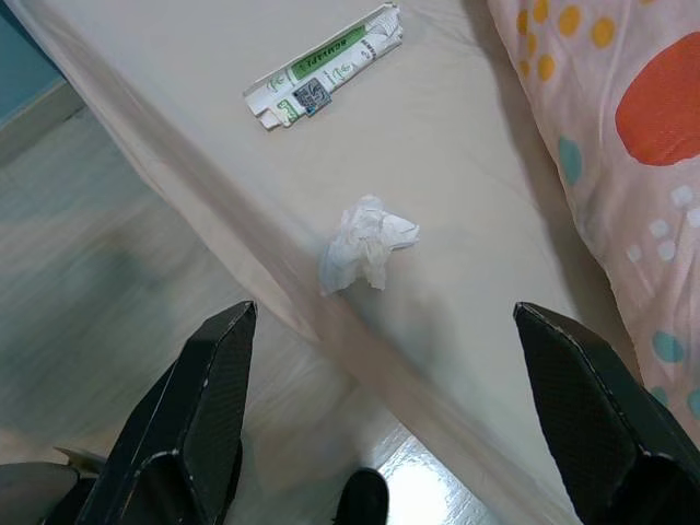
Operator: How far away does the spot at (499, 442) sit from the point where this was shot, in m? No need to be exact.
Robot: about 0.27 metres
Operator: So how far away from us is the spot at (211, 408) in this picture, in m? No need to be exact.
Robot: about 0.08 metres
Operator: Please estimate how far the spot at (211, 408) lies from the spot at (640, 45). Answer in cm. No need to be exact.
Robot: about 26 centimetres
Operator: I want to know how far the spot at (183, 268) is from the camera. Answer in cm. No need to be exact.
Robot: about 84 centimetres
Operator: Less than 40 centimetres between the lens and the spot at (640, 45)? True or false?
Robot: true
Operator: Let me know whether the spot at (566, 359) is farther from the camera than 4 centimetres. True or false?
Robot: true
